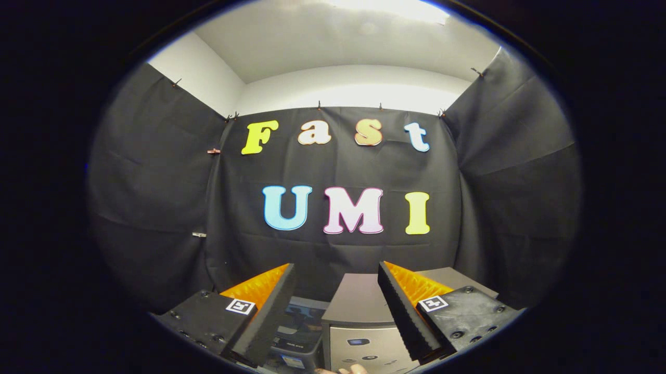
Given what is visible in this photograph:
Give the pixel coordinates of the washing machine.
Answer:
(358,332)

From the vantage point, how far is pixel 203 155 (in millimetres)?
996

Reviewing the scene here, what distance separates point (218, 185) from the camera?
3.443ft

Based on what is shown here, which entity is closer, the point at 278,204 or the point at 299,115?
the point at 278,204

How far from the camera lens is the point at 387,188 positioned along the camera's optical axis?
1.02 meters

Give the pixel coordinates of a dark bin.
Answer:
(299,332)

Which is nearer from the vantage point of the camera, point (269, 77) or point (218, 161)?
point (218, 161)

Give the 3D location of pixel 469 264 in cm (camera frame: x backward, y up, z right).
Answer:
(-68.8, -47.2, 76.8)

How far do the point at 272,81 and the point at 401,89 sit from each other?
1.62 metres

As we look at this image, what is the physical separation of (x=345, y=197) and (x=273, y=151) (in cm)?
63.2

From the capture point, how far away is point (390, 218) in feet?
3.16

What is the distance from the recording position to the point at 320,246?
0.93m

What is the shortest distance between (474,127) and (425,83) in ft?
4.07

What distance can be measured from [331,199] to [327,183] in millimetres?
119

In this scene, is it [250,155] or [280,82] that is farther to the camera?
[280,82]

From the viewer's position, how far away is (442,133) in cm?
104.8

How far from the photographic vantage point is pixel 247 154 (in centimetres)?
112.2

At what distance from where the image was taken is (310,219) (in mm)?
978

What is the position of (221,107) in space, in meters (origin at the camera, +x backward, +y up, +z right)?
(-1.496, 1.255, -1.460)
